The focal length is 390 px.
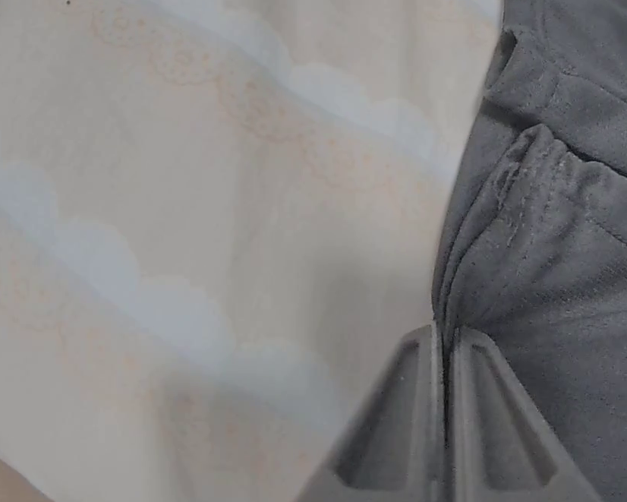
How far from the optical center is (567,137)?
0.364 ft

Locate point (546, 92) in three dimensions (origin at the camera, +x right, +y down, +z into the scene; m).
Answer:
(0.079, -0.053, 0.113)

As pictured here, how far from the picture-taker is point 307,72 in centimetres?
11.7

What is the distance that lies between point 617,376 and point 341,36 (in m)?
0.146

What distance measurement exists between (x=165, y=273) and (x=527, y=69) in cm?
13.0

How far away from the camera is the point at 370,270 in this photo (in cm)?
10.7

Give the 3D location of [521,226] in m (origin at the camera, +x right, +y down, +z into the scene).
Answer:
(0.060, -0.005, 0.107)

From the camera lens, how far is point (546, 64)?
115mm

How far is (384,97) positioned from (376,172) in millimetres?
26

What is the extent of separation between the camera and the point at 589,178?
0.109m

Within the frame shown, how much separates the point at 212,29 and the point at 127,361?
9.8 cm

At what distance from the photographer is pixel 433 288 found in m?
0.106

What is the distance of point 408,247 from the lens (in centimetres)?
10.8

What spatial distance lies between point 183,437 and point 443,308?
7.2cm

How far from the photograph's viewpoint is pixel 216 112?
11.3cm

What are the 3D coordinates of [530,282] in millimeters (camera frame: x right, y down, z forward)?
(61, 12, 105)

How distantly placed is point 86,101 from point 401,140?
9.6 cm

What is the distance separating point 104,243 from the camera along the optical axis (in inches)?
4.12
